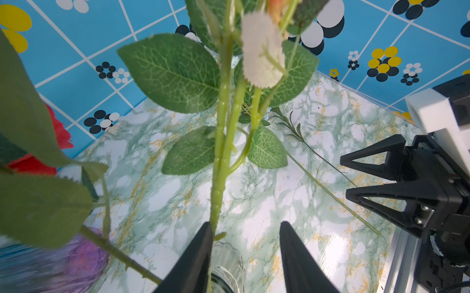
the stem @ (371, 227) left or right of hand	Right
tool tip to the stem @ (371, 227) along axis	17.8 centimeters
